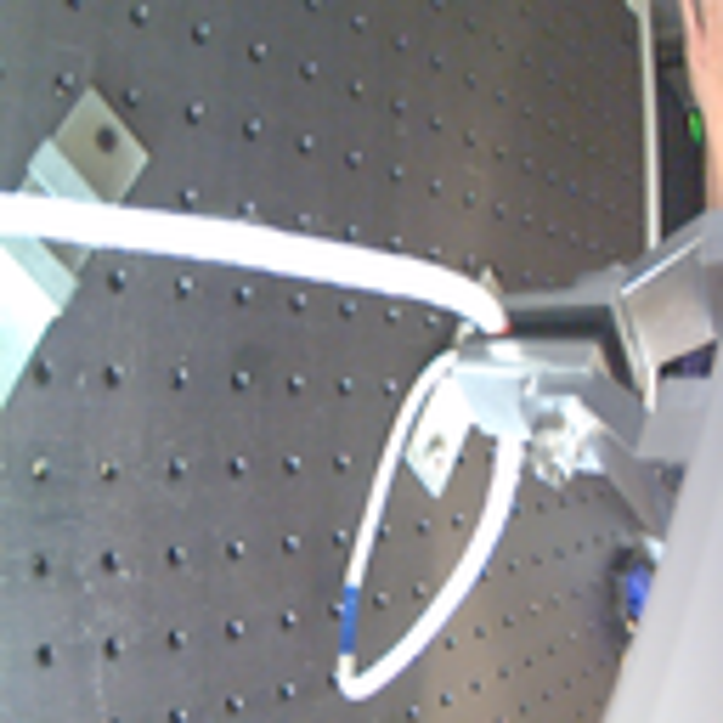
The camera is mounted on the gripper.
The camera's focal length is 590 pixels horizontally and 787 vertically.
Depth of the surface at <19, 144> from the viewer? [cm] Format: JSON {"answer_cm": 17.3}
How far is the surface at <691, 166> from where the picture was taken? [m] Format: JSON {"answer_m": 0.495}
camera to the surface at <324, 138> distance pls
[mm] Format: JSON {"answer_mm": 247}
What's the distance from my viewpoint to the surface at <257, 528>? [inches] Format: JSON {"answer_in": 9.1}
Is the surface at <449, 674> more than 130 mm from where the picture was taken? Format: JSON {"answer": true}
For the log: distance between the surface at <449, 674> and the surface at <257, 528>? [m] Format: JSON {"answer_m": 0.137}
